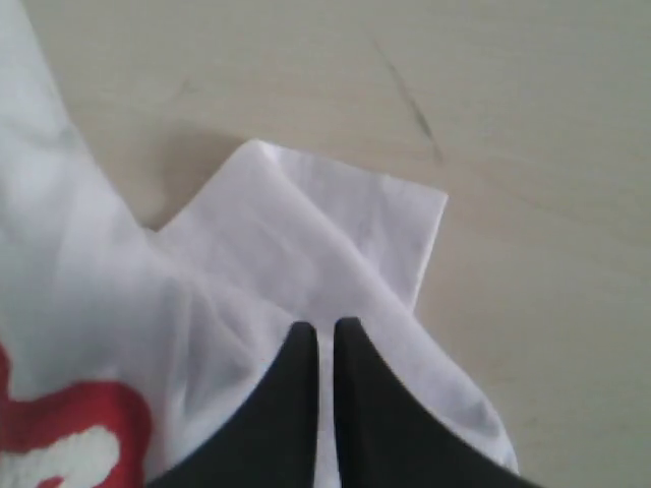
Estimate the camera's range to pixel (177, 55). Use cm. A rough figure will do. Tell me briefly. I'd estimate 18 cm.
Range to pixel (482, 434) in cm? A rough figure will do. Tell me briefly. It's 17 cm away.
Tell me how far into the scene pixel (278, 90) sits, measured from the camera. Use cm. A rough figure will do. Tell me briefly. Roughly 18 cm.
